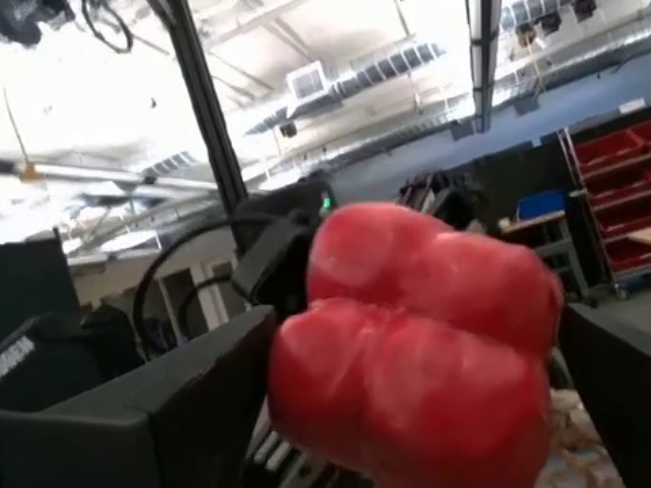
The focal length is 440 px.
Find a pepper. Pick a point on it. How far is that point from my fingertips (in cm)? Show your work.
Where the fingertips would meet: at (417, 321), depth: about 10.9 cm
Pepper: at (414, 339), depth: about 8.5 cm
Forward = object depth - fingertip depth = 8.5 - 10.9 = -2.4 cm
Right of the fingertips: about -0.3 cm
Down from the fingertips: about 0.0 cm
Total distance = sqrt(forward^2 + right^2 + down^2) = sqrt((-2.4)^2 + (-0.3)^2 + 0.0^2) = 2.4 cm
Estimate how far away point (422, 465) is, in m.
0.079
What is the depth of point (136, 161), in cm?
426.7
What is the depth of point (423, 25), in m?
3.850
